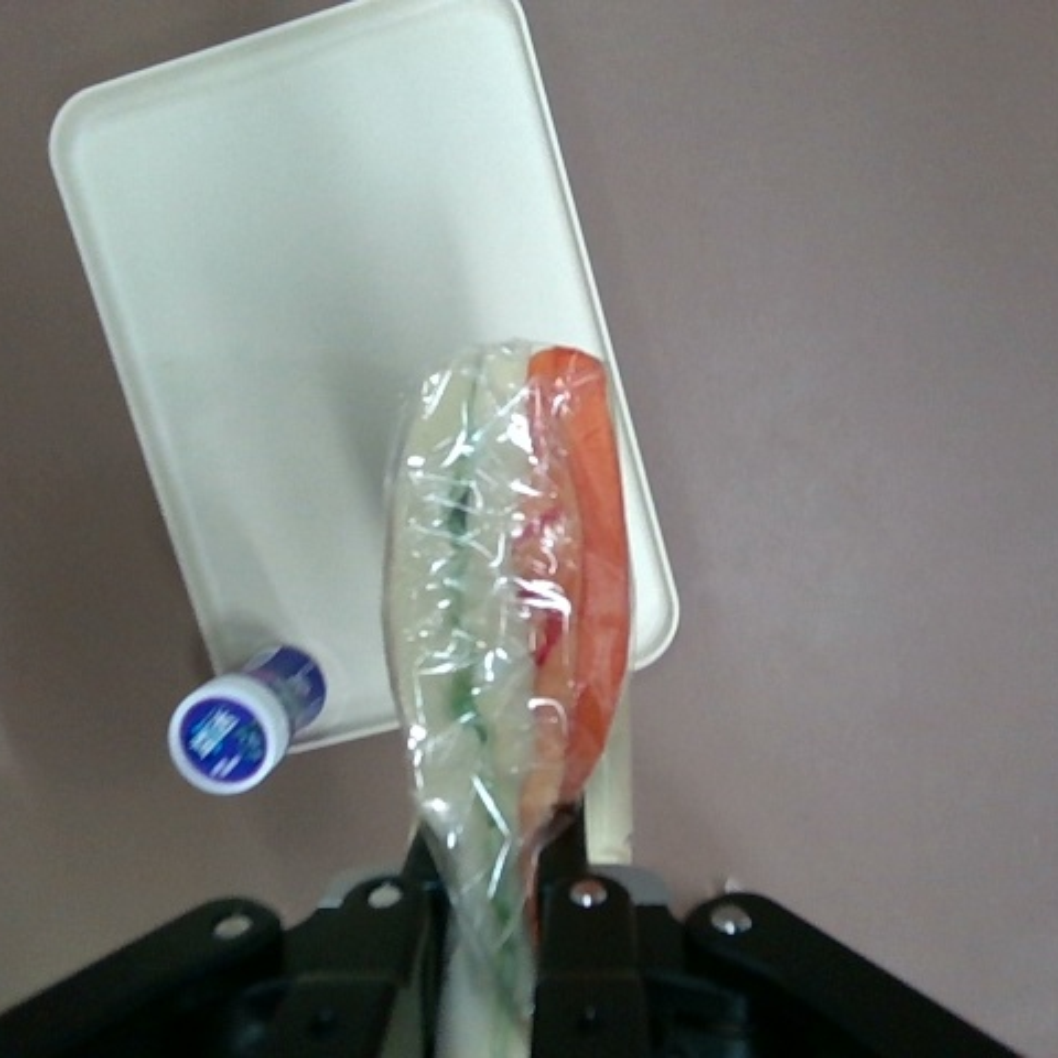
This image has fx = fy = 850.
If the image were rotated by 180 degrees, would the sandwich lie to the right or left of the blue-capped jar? Left
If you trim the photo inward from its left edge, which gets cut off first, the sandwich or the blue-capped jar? The blue-capped jar
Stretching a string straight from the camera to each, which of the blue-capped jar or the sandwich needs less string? The sandwich
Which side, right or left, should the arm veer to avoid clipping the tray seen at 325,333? Right
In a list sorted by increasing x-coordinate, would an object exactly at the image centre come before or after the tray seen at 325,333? After
